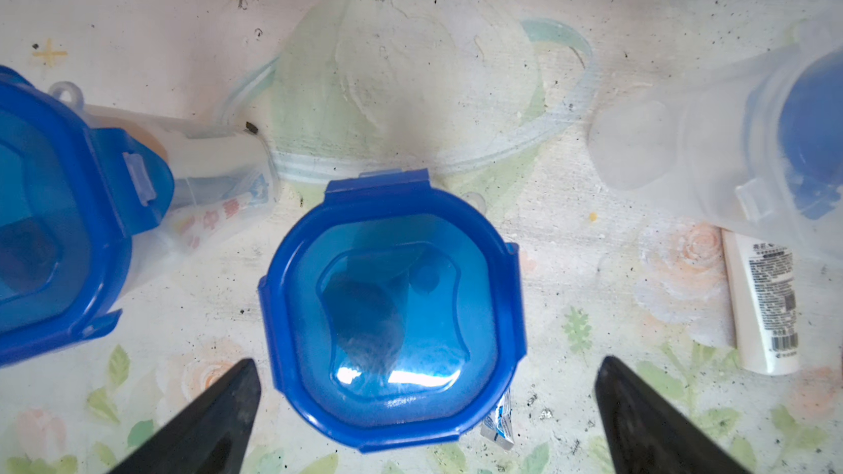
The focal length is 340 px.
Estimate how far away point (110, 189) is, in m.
0.11
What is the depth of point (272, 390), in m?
0.27
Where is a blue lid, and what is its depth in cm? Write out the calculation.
Pixel: (393, 313)
Opposite edges: (265, 325), (520, 295)
Size in pixels = sqrt((520 - 265)^2 + (325 - 295)^2) = 257 px
True size: about 8.2 cm
Depth = focal length * true size / size in pixels = 340 * 8.2 / 257 = 10.8 cm
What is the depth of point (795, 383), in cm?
27.5
